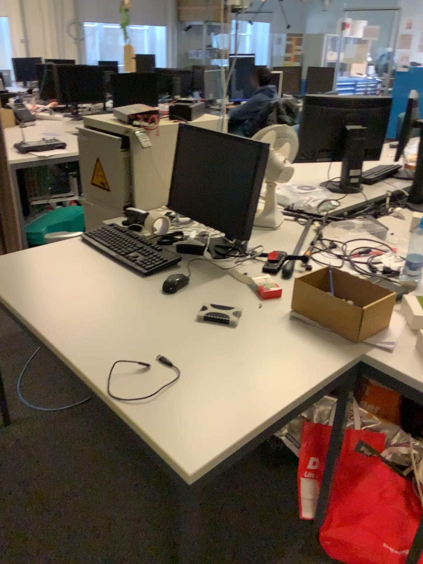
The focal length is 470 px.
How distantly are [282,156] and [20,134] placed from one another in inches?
80.0

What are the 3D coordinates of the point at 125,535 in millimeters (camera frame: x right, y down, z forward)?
(-278, 847, 1522)

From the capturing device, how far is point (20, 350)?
2391 mm

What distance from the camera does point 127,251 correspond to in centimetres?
172

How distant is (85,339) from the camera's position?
4.05ft

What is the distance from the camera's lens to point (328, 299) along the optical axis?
1.29 metres

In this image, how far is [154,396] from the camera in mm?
1048

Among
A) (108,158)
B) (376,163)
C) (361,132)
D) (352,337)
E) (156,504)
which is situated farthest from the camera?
(376,163)

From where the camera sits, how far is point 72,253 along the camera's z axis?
68.1 inches

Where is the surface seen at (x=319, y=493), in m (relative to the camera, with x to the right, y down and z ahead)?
(0.35, 0.70, 1.50)

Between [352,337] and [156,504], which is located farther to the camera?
[156,504]

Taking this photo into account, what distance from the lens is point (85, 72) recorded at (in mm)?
4621

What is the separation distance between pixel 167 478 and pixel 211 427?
855 millimetres

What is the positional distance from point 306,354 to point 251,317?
0.72 feet

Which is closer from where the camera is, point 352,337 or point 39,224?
point 352,337

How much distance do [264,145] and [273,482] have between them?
129 centimetres

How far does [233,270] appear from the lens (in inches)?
64.9

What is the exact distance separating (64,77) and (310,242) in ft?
12.2

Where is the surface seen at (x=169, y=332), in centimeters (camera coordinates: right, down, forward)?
(-11, 16, 129)

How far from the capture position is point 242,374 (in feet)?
3.71

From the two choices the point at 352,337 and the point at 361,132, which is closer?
the point at 352,337

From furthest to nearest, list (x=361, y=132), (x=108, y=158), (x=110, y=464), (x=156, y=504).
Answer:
(x=361, y=132) → (x=108, y=158) → (x=110, y=464) → (x=156, y=504)

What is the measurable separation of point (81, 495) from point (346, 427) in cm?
101
